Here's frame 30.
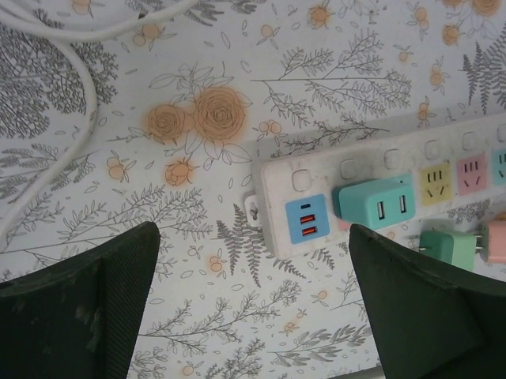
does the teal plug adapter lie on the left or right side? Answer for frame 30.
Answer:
right
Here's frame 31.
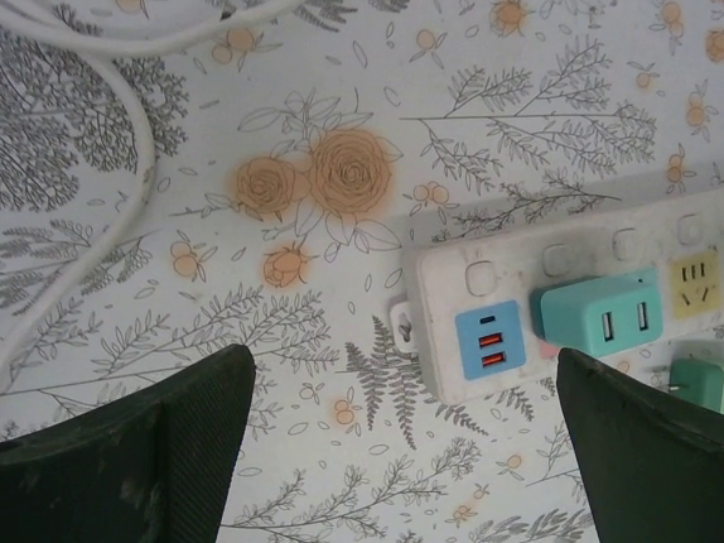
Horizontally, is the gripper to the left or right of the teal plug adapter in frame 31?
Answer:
left
